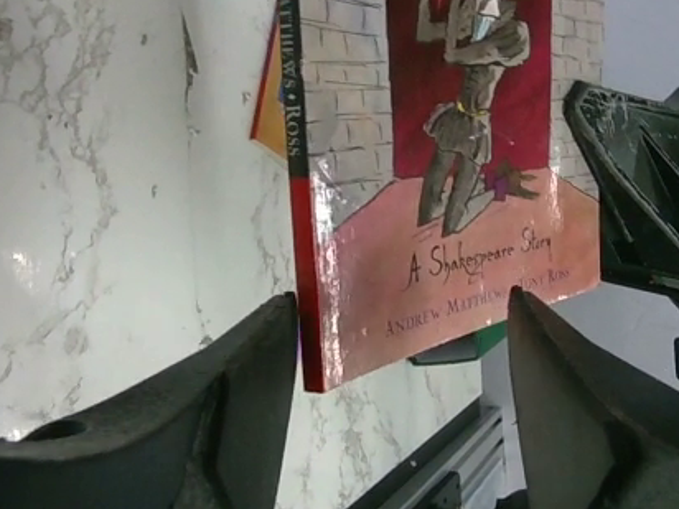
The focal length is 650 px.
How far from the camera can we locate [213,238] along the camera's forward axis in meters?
0.382

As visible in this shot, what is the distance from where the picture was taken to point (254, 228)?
41.6 cm

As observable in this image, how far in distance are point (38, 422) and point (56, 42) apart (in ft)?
0.538

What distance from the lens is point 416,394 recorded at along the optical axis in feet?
2.070

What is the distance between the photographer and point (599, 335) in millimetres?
824

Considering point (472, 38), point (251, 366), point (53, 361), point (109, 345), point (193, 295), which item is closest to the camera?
point (251, 366)

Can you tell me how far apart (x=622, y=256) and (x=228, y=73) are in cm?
26.1

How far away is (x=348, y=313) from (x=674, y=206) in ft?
0.511

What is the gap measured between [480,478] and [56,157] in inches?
26.00

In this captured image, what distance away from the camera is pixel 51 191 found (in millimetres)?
291

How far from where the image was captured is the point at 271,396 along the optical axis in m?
0.125

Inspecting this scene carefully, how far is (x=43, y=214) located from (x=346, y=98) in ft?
0.654

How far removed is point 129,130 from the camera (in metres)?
0.330

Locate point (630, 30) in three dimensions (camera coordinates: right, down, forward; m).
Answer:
(0.371, -0.287, 0.780)

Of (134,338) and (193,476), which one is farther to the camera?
(134,338)

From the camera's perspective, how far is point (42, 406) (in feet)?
0.935

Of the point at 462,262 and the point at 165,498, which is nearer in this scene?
the point at 165,498

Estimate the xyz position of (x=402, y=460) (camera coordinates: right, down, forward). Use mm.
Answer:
(59, 191, 602)

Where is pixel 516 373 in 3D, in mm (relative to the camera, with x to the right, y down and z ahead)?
(38, 26, 138)

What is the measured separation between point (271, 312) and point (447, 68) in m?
0.076

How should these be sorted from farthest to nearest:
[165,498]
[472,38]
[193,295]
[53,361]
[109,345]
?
[193,295], [109,345], [53,361], [472,38], [165,498]

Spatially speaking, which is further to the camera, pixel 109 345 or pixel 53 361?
pixel 109 345

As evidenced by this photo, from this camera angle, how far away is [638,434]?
6.8 centimetres
